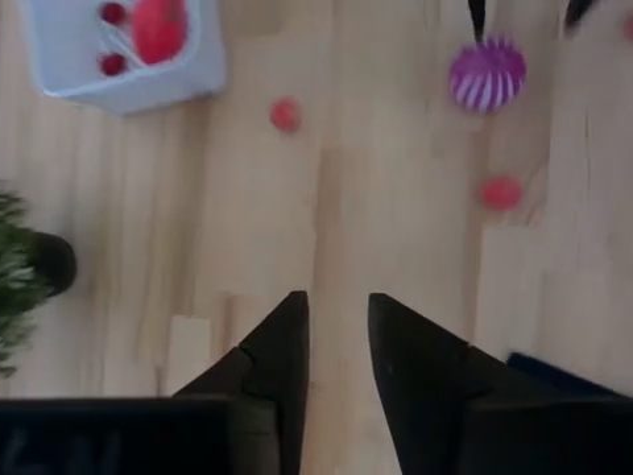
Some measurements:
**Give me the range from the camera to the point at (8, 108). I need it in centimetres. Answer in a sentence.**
The camera is separated from the point at (8, 108) by 44.8 cm.

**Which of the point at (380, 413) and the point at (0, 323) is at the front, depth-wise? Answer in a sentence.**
Out of the point at (380, 413) and the point at (0, 323), closest to the camera is the point at (0, 323).

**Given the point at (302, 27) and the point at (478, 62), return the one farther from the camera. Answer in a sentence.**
Of the point at (302, 27) and the point at (478, 62), the more remote from the camera is the point at (302, 27).

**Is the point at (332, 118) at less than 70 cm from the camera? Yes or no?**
yes

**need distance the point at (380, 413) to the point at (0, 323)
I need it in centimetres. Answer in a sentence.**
From the point at (380, 413) to the point at (0, 323) it is 30.4 cm.

